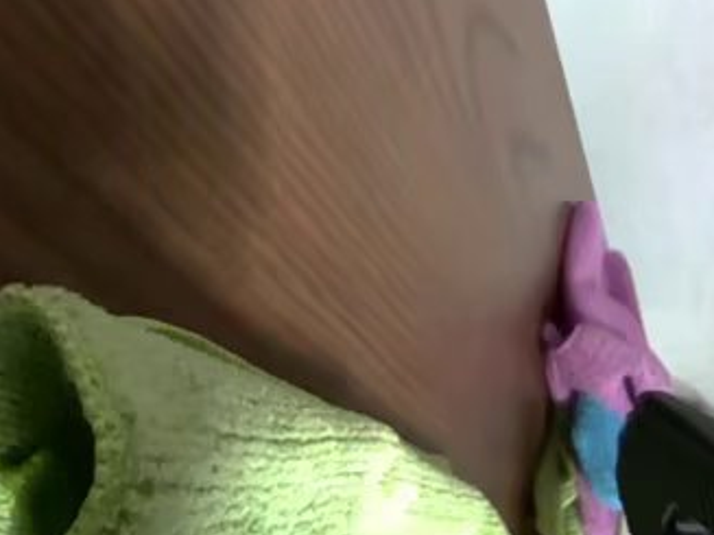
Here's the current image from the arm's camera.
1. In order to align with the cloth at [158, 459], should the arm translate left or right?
Left
